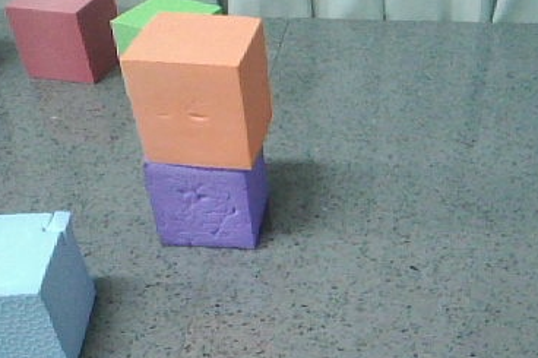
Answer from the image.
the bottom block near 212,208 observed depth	0.423 meters
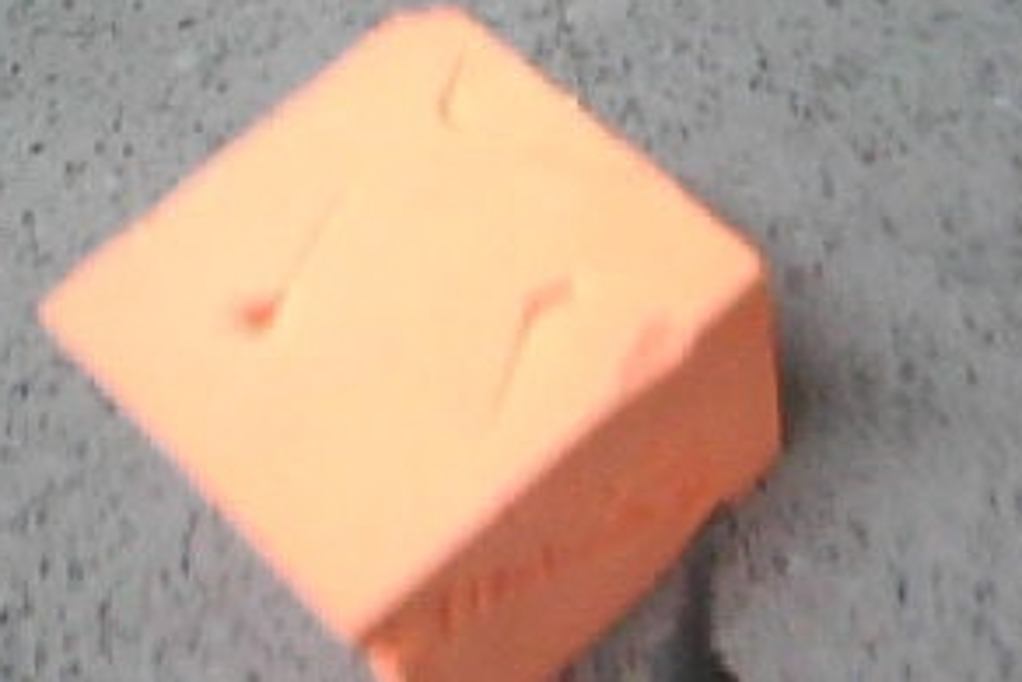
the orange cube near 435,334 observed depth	0.193 meters
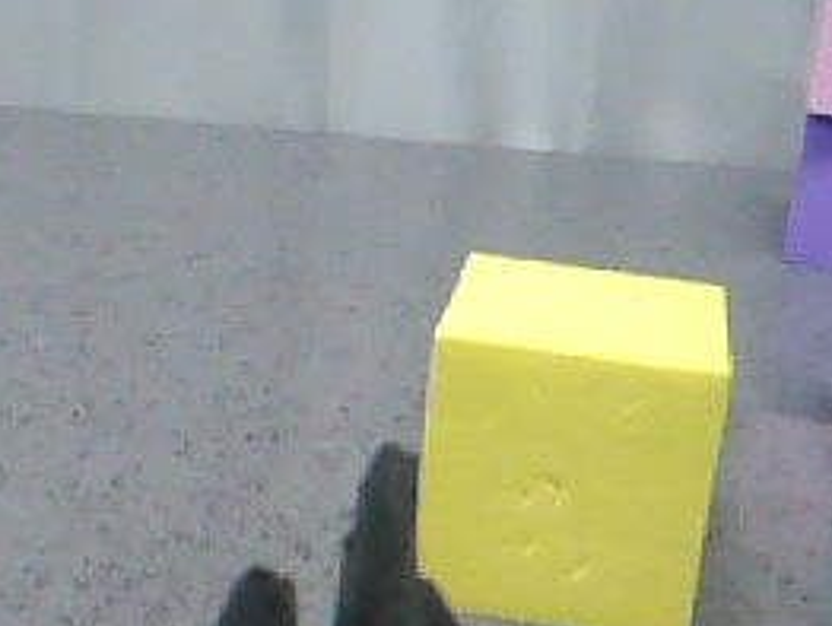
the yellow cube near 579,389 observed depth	0.315 meters
